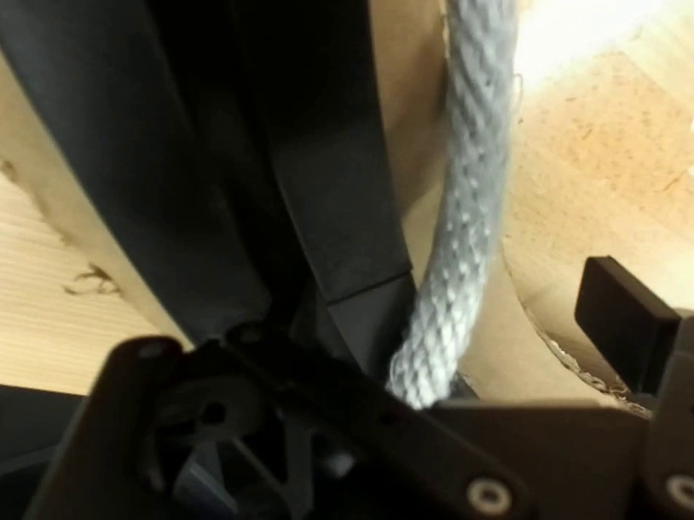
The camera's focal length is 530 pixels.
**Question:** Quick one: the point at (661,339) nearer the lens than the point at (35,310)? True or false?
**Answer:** true

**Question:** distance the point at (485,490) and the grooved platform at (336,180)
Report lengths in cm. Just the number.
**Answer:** 6.7

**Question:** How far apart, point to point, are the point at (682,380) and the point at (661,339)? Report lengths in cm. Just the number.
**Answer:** 3.6

